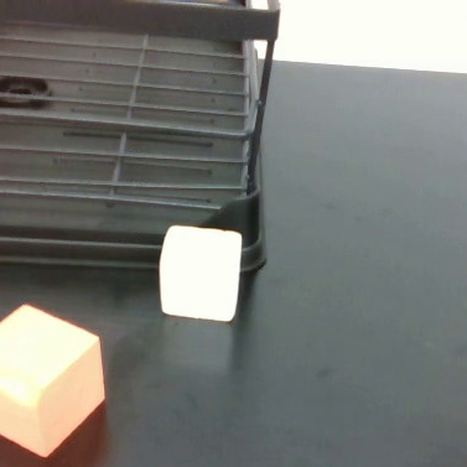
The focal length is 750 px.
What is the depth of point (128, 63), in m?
0.53
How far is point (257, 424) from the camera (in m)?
0.31
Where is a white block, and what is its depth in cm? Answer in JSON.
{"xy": [201, 259], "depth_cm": 33.8}
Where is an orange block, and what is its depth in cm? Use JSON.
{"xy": [32, 372], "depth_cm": 27.5}
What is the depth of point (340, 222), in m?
0.43
